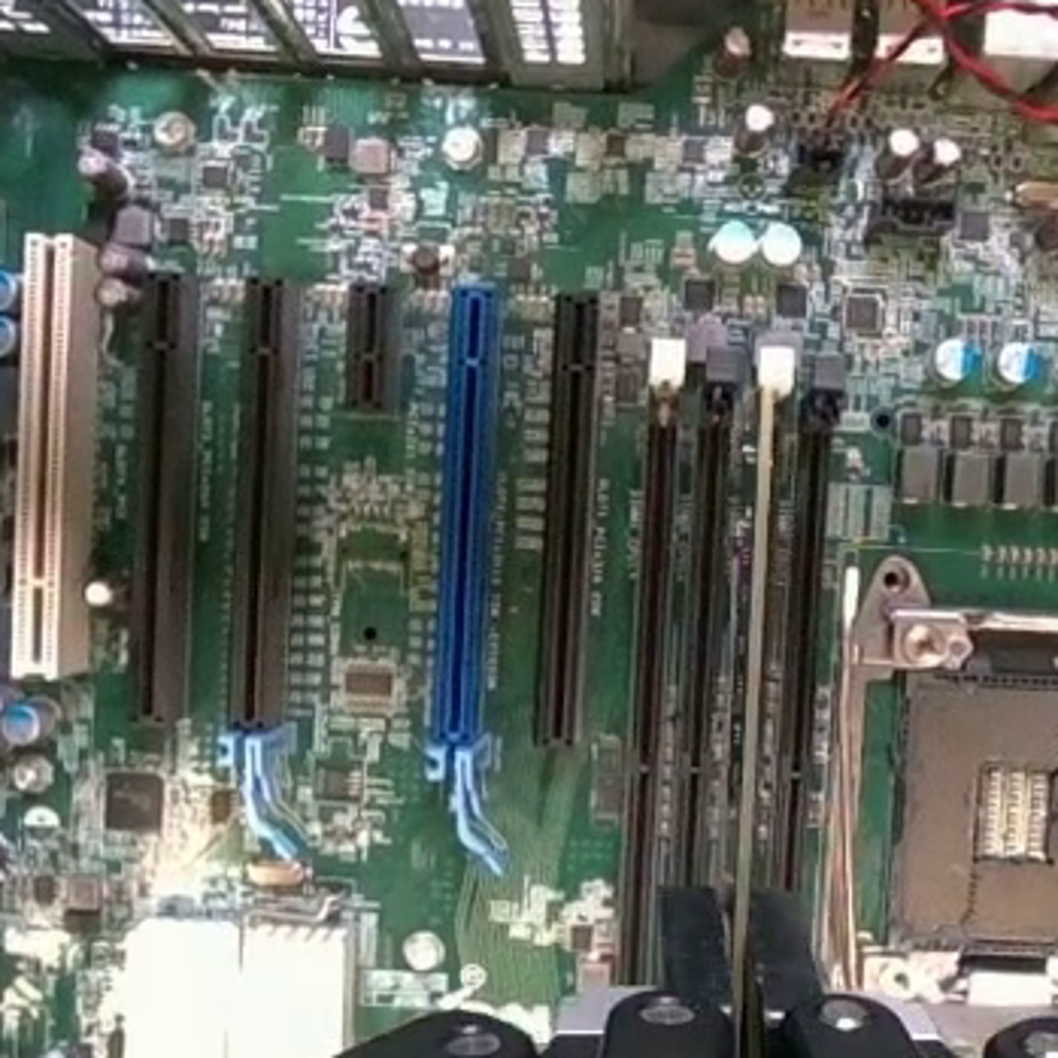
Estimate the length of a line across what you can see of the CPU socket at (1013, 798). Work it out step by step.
True span ~ 7.1 cm
Opposite edges: (1004, 956), (1024, 614)
Apparent span = sqrt((1024 - 1004)**2 + (956 - 614)**2) = 343 px
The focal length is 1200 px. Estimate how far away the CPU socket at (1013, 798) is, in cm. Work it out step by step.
Distance from the camera = focal length * true span / apparent span = 1200 * 7.1 / 343 = 24.8 cm
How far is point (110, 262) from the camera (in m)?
0.227
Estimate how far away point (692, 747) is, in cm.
24.2
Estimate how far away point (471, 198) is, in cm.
24.0
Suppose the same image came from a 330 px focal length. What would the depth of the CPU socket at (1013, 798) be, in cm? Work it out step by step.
Distance from the camera = focal length * true span / apparent span = 330 * 7.1 / 343 = 6.8 cm
